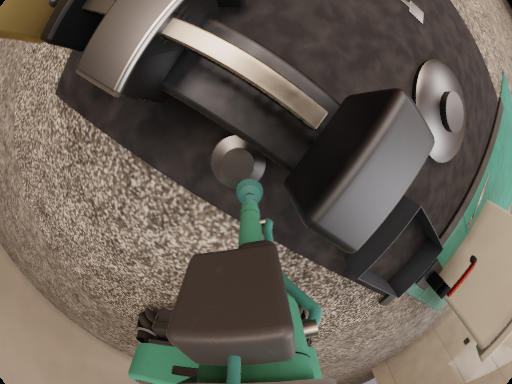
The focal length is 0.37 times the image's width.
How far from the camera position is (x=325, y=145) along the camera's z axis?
19.1cm

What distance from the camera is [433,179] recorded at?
341 millimetres

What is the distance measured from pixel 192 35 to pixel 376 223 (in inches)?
9.67

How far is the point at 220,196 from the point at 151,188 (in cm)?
14.3

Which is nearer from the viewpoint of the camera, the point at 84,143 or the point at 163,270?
the point at 84,143

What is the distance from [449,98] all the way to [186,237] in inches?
26.23

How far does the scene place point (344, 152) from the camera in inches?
5.90

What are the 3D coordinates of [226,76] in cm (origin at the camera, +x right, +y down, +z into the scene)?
(-3.5, -13.9, 19.8)

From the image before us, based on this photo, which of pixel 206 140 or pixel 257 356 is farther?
pixel 206 140

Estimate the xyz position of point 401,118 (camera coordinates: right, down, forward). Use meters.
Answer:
(0.123, -0.062, 0.119)

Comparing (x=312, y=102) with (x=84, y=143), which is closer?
(x=312, y=102)

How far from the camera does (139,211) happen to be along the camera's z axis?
35.2 cm

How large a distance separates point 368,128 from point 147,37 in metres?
0.213

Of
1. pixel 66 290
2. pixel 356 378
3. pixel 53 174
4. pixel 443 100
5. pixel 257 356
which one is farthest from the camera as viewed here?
pixel 356 378

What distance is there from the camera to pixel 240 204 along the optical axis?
1.116ft

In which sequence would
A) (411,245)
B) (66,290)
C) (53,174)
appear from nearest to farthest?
(53,174) → (411,245) → (66,290)

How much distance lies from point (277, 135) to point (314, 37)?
20.5cm

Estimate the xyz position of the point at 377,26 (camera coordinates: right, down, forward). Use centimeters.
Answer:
(24.0, -32.7, 21.8)

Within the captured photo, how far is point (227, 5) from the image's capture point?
20.1 cm

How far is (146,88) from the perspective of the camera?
17.1cm

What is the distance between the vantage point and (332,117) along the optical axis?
214 mm

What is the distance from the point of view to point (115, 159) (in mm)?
309

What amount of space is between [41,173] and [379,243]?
2.964ft
